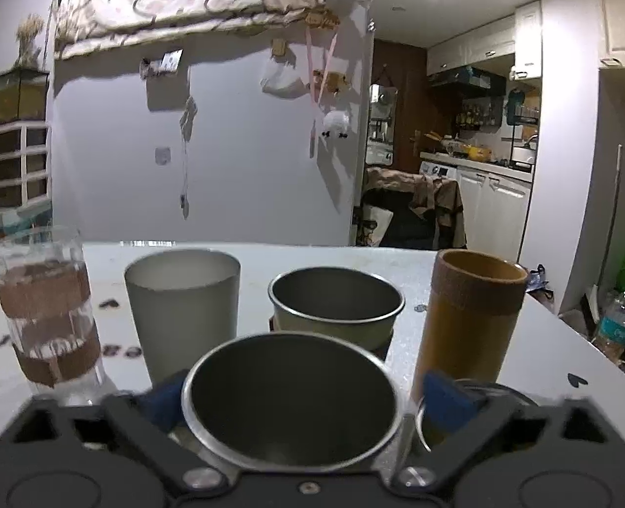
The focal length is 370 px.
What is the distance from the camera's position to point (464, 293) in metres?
0.23

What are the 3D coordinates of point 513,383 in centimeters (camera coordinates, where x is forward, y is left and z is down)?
(29.5, -19.3, 12.0)

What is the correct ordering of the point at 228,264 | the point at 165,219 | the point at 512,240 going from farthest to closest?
the point at 512,240 → the point at 165,219 → the point at 228,264

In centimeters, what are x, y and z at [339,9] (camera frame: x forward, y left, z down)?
(104.8, -9.1, -84.4)

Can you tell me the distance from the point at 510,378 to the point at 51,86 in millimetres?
1551

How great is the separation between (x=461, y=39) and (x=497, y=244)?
5.759 ft

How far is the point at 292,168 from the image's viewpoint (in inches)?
47.88

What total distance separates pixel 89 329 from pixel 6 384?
0.12 m

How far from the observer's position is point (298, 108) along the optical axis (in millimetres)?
1154

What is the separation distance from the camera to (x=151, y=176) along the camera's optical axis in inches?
46.09

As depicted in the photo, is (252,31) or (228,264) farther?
(252,31)

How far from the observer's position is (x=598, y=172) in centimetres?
124.6

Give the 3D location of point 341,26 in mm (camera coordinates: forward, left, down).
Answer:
(1071, -96, -777)

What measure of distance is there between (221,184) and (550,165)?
5.163ft

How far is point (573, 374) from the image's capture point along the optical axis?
304 millimetres

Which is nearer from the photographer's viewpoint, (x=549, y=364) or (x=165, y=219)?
(x=549, y=364)

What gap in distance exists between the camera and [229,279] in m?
0.21

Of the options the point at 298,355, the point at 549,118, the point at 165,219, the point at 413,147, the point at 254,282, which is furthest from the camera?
the point at 413,147

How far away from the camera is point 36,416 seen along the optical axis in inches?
2.37

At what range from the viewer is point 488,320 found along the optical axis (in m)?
0.22

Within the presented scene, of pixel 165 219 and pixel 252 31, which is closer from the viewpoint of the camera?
pixel 252 31

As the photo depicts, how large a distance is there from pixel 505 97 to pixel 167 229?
2.77m

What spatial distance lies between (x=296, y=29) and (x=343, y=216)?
68.1cm
